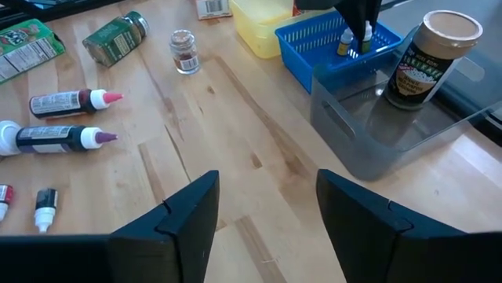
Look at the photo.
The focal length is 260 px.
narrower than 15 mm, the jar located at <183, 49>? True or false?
false
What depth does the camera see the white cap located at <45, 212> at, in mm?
approximately 276 mm
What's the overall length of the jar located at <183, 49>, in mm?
approximately 67 mm
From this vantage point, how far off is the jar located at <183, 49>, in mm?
approximately 384 mm
